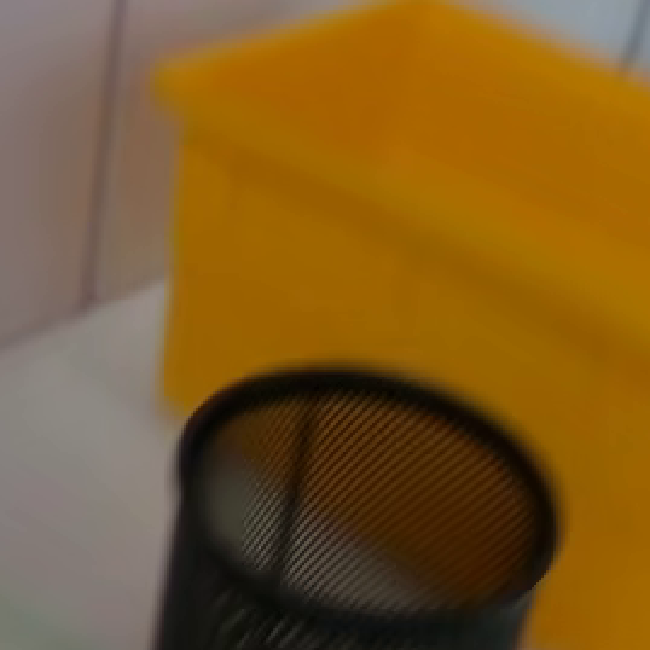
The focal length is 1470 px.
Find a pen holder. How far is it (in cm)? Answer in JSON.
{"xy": [366, 532], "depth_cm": 36.6}
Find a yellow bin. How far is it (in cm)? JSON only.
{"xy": [527, 170], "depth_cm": 51.2}
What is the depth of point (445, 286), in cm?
39.4
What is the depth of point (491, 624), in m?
0.291
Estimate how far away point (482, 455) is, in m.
0.342
